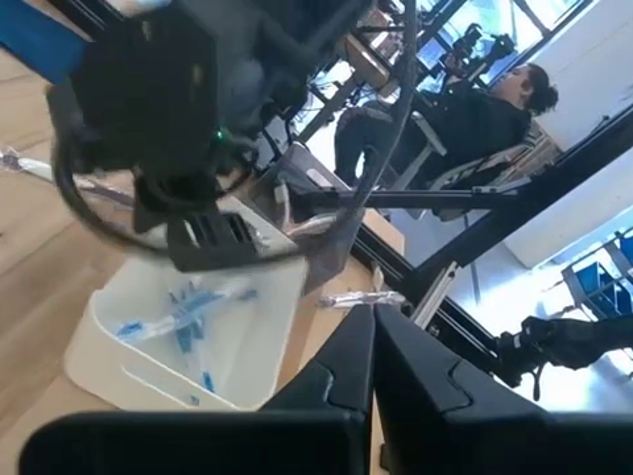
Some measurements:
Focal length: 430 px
the person located at <482, 120> depth (centimeters)	201.8
distance from camera to the spot at pixel <504, 372> (centimeters)	73.6
camera depth of the spot at pixel <400, 387> (centimeters)	7.7
the spot at pixel <96, 268> or the spot at pixel <565, 99> farther away	spot at pixel <565, 99>
sensor-to-spot at pixel <5, 218> distance (centimeters)	35.2
the spot at pixel <211, 209> depth from viewpoint (centimeters)	27.0
depth of the spot at pixel <49, 396> (centimeters)	29.4
